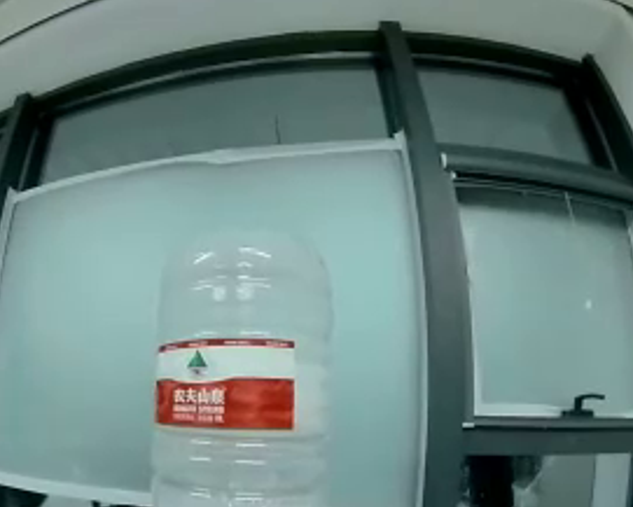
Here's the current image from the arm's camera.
Could you estimate how far the bottle at (239,389) is from the camera? (in centimeters) Digits only.
Answer:
33.6
From where this photo was taken, how far away is the spot at pixel (328,246)? (in centimeters) Digits only.
Answer:
113.4
I need to know if the spot at pixel (122,370) is closer than 43 centimetres to the camera.
Answer:
no
Give the depth of the spot at pixel (195,459) relative to the camera. (in centimeters) Digits only.
Answer:
30.8
camera distance: the spot at pixel (489,407) less than the spot at pixel (113,237)?
Answer:
yes
What's the distance from my viewpoint to the spot at pixel (178,265)? (in centimeters) Digits only.
Answer:
42.1
